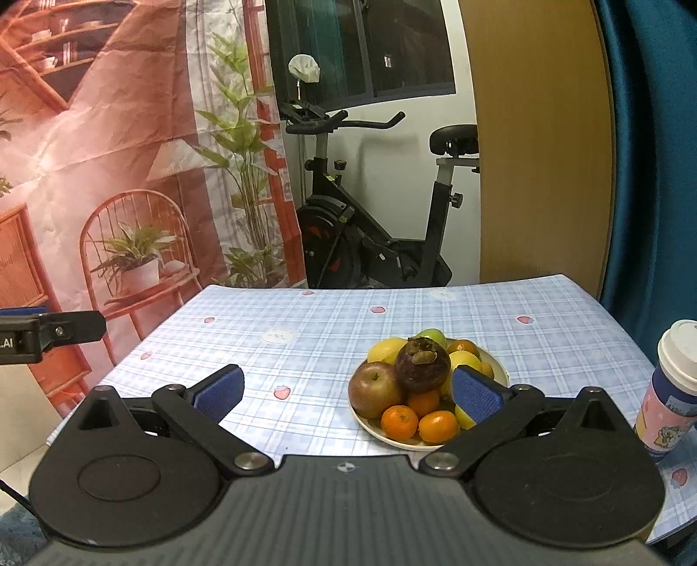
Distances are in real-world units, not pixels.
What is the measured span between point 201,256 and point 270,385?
2.629 feet

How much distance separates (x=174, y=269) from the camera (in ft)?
3.290

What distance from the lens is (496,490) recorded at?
0.045 meters

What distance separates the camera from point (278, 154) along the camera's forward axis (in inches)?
48.26

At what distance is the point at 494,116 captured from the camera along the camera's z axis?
560 mm

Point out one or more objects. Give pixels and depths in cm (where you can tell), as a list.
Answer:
- white lid (682, 350)
- white plate (370, 425): 33.3 cm
- dark purple mangosteen (421, 365): 30.1 cm
- blue checked cloth (331, 331): 55.0 cm
- green fruit (434, 335)
- exercise bike (370, 218)

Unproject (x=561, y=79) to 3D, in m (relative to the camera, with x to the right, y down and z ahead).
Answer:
(0.413, -0.403, 0.424)

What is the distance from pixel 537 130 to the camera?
0.512 meters

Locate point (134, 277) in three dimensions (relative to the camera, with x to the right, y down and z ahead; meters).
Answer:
(-0.683, -0.038, 0.893)

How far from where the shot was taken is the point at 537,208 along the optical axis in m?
0.585

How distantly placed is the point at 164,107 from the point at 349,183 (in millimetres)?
967

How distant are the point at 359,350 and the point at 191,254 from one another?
2.686 feet

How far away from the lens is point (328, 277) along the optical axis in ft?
5.003

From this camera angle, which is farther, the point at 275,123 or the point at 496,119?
the point at 275,123

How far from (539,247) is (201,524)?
0.739 metres

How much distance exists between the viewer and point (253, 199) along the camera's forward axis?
119.2 cm

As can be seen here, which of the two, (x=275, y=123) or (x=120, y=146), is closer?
(x=120, y=146)

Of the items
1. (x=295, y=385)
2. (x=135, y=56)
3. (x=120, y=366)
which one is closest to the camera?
(x=295, y=385)
